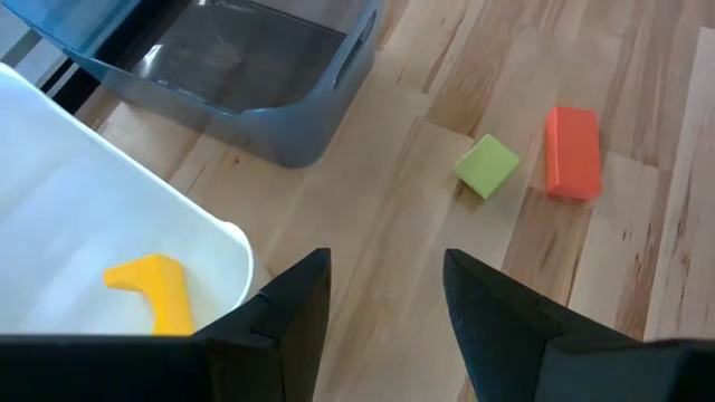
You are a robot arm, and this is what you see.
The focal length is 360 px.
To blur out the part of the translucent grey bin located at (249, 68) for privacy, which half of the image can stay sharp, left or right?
Right
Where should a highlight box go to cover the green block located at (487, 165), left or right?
Right
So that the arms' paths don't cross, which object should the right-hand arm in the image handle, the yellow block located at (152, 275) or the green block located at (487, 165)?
The green block
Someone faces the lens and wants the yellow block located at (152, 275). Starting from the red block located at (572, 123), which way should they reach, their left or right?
Right
